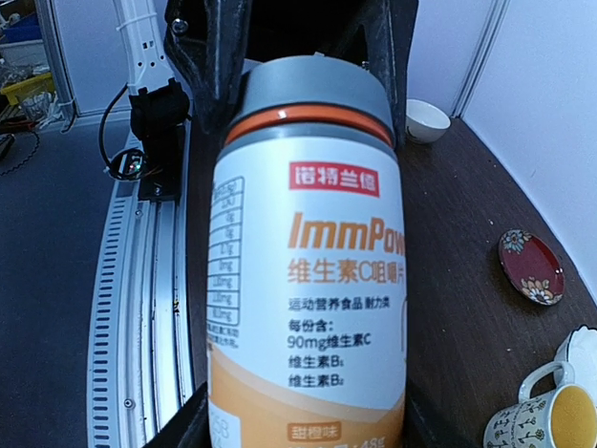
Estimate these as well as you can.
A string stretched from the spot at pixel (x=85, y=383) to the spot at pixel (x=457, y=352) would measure 0.457 meters.
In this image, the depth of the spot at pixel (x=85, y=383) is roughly 0.282 meters.
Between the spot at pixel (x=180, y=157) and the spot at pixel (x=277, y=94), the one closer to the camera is the spot at pixel (x=277, y=94).
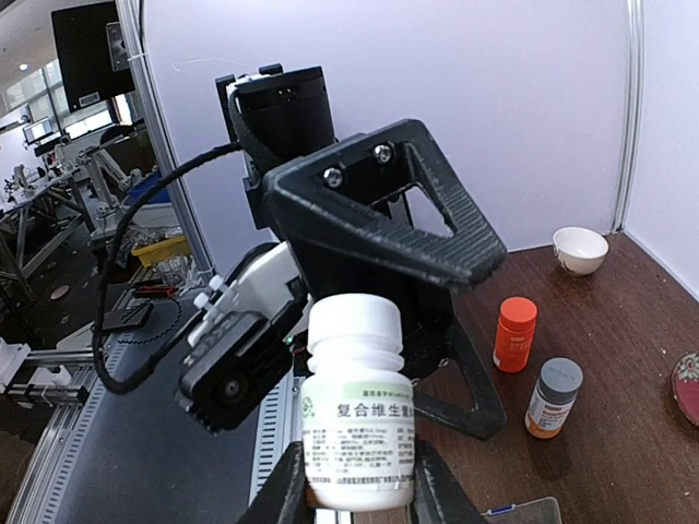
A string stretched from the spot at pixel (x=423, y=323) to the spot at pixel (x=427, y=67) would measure 0.576 meters.
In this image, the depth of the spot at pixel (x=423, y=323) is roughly 0.197 meters.
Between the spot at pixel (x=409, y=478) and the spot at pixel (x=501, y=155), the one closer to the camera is the spot at pixel (x=409, y=478).
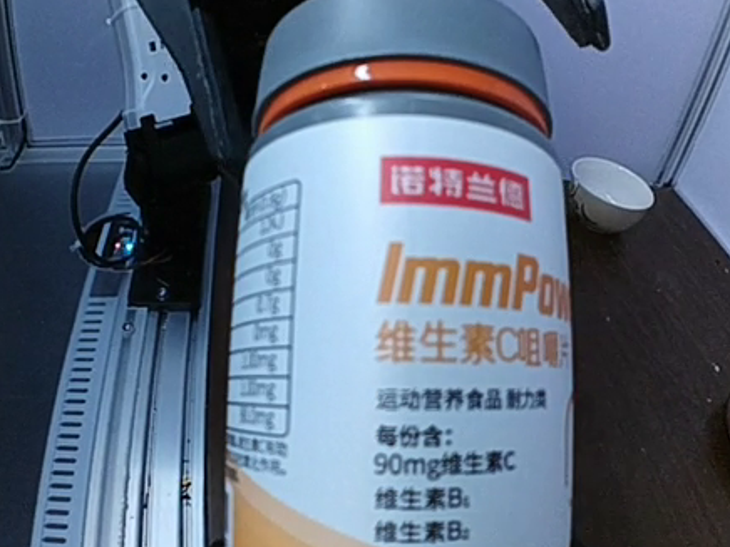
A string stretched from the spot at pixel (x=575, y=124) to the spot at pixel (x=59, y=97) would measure 0.738 meters.
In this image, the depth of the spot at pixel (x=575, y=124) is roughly 0.804 meters.
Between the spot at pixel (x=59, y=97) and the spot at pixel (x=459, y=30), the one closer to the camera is the spot at pixel (x=459, y=30).
